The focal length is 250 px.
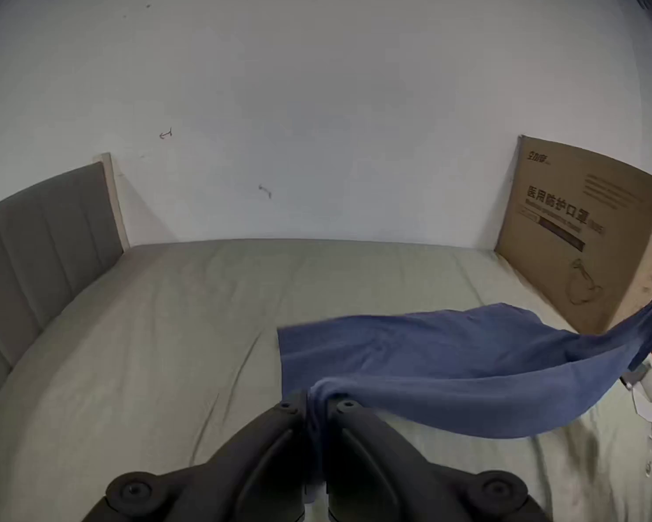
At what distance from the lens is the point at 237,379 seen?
33.6cm

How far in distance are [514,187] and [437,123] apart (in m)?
0.415

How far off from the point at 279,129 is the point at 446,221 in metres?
0.659

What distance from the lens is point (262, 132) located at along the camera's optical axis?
69.5 cm

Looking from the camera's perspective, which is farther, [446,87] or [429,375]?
[446,87]

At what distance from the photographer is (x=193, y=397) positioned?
29.4 cm

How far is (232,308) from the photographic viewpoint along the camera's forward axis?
0.492 meters

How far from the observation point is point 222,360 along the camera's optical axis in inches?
14.42

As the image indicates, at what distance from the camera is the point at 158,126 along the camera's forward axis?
63.5 centimetres

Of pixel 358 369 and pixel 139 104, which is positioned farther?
pixel 139 104

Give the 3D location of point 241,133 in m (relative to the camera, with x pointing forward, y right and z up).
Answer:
(0.688, -0.254, 0.402)

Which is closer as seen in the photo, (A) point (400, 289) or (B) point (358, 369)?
(B) point (358, 369)

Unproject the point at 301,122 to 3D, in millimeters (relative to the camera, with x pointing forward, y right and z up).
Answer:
(691, -71, 425)

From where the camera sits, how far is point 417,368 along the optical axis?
36.2 centimetres

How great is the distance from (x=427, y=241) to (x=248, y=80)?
82.0 centimetres

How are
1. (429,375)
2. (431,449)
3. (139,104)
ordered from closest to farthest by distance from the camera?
(431,449) < (429,375) < (139,104)

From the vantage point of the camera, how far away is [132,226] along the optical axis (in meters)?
0.773

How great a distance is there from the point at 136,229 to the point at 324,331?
0.842m

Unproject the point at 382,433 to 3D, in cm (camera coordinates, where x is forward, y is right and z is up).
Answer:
(6.8, 2.0, -5.6)

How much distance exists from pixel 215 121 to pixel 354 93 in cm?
43.1

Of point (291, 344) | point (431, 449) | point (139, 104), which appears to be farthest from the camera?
point (139, 104)

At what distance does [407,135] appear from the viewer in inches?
28.59

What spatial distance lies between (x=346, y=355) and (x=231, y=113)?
0.741 m
